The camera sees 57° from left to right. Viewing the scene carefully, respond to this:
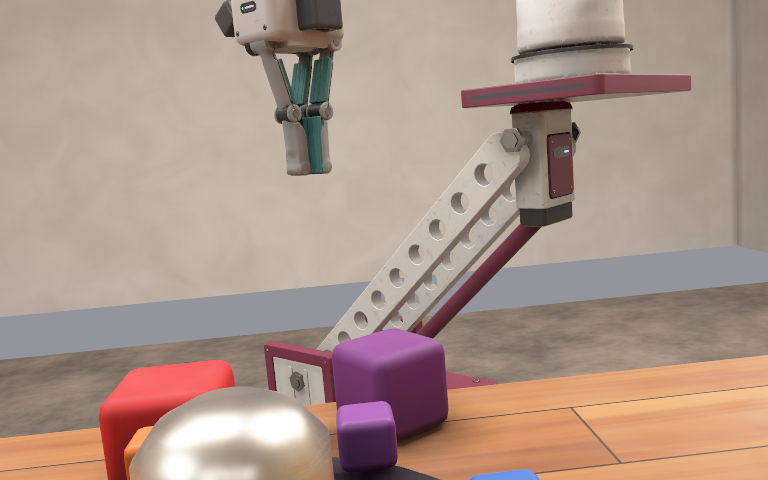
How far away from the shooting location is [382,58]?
4353 mm

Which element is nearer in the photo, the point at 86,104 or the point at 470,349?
the point at 470,349

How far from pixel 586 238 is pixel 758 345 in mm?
1924

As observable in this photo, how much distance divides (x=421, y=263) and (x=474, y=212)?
137 mm

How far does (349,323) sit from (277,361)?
7.23 inches

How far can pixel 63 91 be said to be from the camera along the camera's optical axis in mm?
4232

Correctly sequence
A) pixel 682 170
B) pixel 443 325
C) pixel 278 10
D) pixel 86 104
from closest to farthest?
pixel 278 10 < pixel 443 325 < pixel 86 104 < pixel 682 170

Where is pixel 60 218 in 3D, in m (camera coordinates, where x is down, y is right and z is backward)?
(-0.133, -1.995, -4.339)

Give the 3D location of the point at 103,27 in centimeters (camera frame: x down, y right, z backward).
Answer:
(-126.8, -167.4, -419.7)

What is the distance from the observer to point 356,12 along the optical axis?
4.301 meters

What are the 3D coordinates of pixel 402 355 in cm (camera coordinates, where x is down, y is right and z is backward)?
(6.1, 1.0, -37.3)

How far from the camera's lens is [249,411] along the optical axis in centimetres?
20.4

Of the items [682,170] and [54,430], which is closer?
[54,430]

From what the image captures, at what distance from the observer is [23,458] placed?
398 millimetres

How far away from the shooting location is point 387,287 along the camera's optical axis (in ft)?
3.915

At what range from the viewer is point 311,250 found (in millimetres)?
4492

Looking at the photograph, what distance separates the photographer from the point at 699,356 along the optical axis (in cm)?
268.7

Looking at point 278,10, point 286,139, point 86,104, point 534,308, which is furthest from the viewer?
point 86,104

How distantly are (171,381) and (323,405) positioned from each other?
0.414 feet

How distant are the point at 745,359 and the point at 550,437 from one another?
0.571 ft

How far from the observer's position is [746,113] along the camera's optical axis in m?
4.472

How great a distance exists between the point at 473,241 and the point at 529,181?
3.561m
